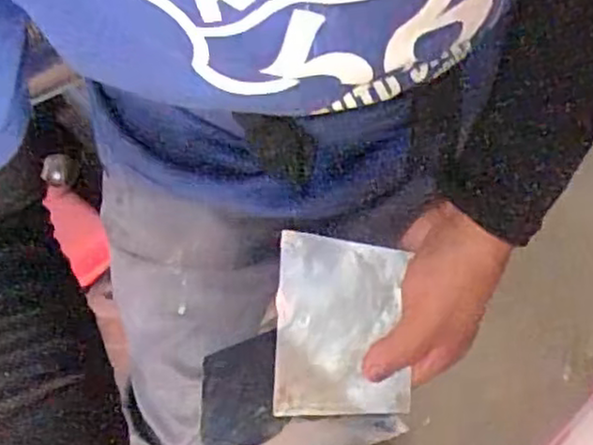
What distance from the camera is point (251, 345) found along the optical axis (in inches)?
18.76

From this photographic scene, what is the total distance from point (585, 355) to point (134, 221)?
0.995 m

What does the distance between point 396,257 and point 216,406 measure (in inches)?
6.19

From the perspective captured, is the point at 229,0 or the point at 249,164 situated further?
the point at 249,164

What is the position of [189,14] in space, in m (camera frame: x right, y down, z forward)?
(-0.041, -0.078, 0.267)

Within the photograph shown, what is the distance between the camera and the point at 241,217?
57.6 centimetres

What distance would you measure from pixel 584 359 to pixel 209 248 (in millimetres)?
944

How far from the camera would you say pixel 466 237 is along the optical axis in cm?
42.4

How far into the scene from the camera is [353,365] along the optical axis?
17.73 inches

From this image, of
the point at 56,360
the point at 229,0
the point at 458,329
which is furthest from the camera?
the point at 458,329

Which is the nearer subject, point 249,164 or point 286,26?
point 286,26

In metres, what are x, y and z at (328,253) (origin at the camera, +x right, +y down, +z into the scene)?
(0.020, 0.021, 0.454)

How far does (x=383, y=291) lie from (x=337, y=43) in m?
0.192

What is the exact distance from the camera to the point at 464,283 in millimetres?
420

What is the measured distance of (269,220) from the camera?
1.918 feet

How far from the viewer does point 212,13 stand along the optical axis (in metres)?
0.265

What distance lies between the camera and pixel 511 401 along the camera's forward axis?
1231mm

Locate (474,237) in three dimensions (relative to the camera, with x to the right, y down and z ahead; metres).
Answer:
(0.105, 0.009, 0.423)

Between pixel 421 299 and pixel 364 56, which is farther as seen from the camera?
pixel 421 299

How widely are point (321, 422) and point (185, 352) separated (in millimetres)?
253

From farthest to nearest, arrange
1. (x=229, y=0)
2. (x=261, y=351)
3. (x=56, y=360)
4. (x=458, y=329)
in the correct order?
1. (x=261, y=351)
2. (x=458, y=329)
3. (x=56, y=360)
4. (x=229, y=0)

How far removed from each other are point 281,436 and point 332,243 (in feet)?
0.434

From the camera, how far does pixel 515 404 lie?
4.037 ft
